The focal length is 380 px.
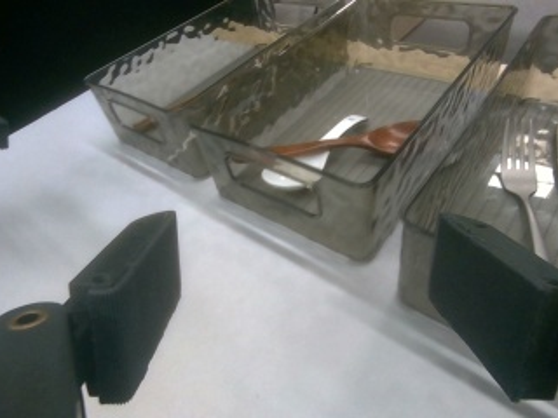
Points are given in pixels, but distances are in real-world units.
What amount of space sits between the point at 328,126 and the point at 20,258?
0.307 m

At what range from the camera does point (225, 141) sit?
26.6 centimetres

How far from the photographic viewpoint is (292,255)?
27.9 cm

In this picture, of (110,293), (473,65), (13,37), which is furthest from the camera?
(13,37)

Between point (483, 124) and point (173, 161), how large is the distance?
0.262 m

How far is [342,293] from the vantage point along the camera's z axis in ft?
0.824

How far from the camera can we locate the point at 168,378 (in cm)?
22.9

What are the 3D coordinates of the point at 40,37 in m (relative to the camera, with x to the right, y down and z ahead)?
(-0.357, -0.258, 0.556)

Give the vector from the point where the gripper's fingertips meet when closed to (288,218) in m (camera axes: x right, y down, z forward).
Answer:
(0.001, 0.000, 0.170)

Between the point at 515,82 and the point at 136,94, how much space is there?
1.232 feet

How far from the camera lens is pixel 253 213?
315mm

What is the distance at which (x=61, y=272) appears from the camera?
303 mm

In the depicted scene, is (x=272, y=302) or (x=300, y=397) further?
(x=272, y=302)

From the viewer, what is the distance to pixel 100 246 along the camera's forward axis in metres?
0.316

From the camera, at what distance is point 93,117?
1.568 ft

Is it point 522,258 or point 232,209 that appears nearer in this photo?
point 522,258

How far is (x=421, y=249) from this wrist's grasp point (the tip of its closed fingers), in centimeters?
10.2

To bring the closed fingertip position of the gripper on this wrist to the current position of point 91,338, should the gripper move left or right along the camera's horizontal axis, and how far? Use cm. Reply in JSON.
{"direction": "left", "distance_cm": 3.8}

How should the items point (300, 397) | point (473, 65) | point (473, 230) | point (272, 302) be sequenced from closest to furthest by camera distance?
point (473, 230) < point (300, 397) < point (272, 302) < point (473, 65)

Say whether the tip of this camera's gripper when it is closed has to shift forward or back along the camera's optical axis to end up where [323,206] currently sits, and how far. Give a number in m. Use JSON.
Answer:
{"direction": "forward", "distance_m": 0.129}

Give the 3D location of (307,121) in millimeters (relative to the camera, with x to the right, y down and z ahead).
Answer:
(29, -91, 393)

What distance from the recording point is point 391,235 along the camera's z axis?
276 mm

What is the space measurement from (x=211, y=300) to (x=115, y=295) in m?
0.208

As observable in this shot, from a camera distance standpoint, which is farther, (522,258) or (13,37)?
(13,37)

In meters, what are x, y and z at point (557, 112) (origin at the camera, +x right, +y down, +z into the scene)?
(0.245, -0.086, 0.338)

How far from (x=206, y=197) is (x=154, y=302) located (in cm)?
26.5

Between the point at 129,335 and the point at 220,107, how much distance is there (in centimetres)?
28.4
